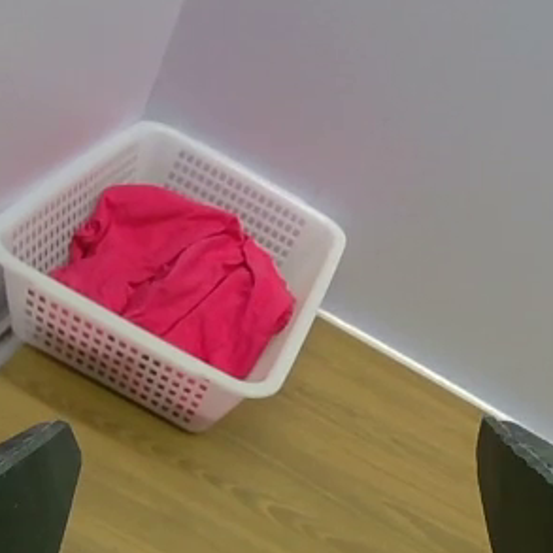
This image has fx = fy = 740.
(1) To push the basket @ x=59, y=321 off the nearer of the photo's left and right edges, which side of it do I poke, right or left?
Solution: right
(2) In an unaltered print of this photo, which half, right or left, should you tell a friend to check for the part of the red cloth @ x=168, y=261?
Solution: left
